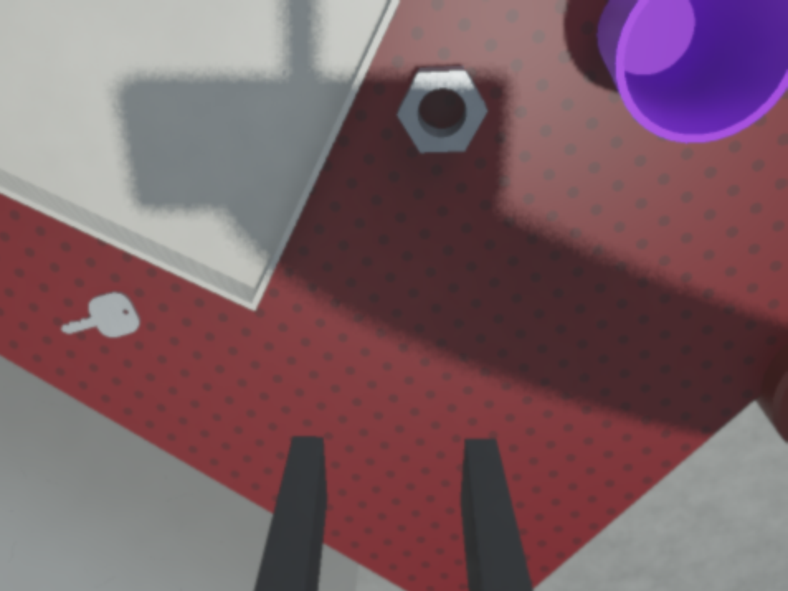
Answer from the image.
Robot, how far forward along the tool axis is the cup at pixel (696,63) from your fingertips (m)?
0.261
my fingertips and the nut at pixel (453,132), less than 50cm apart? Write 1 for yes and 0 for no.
1
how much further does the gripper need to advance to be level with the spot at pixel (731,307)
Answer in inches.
10.4
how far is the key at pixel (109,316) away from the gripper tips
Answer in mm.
360
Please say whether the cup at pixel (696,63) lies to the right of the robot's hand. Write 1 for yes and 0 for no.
1
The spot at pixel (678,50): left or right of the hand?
right
